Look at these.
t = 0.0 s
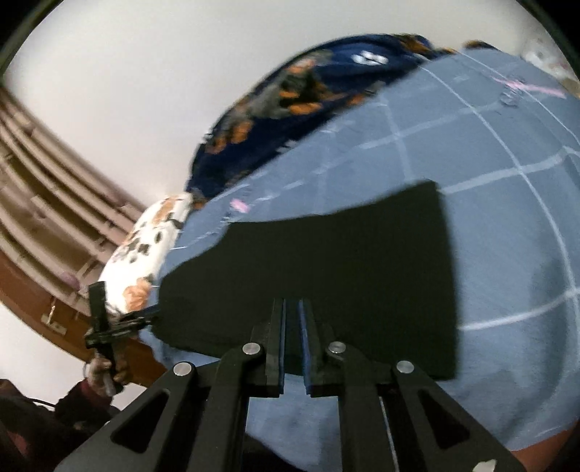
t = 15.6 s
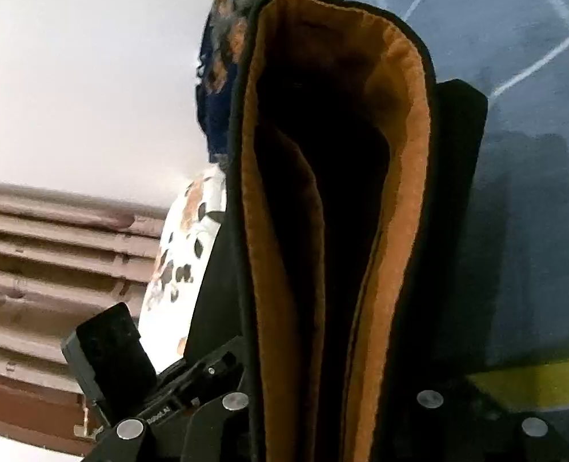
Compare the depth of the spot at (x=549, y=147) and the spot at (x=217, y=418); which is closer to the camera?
The spot at (x=217, y=418).
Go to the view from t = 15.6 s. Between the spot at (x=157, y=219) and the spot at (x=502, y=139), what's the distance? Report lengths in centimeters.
132.7 cm.
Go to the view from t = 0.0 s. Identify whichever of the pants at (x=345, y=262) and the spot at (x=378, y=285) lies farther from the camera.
The pants at (x=345, y=262).
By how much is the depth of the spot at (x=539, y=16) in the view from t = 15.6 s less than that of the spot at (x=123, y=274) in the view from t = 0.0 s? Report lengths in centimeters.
62.9 cm.
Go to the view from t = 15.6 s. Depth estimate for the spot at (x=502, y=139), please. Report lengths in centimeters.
12.8 cm.
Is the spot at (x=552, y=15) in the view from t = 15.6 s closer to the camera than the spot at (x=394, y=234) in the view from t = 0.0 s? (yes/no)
Yes.
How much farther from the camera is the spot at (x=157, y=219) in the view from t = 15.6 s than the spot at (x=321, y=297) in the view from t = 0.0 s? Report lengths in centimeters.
111.8 cm.
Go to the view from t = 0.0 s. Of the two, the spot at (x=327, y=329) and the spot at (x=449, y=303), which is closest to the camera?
The spot at (x=327, y=329).
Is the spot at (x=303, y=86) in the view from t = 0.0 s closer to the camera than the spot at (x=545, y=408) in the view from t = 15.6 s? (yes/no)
No.
